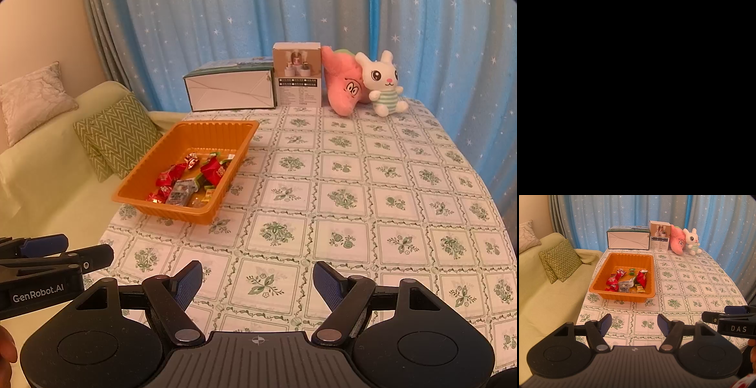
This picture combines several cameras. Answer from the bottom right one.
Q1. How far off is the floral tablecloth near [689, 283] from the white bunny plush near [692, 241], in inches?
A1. 14.0 in.

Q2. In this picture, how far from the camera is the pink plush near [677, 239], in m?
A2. 0.657 m.

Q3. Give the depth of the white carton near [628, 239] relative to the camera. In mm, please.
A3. 652 mm.

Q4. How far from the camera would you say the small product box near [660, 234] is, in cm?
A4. 63.7 cm.

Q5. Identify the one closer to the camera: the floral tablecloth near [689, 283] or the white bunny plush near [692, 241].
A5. The floral tablecloth.

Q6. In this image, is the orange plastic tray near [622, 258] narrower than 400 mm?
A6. Yes.

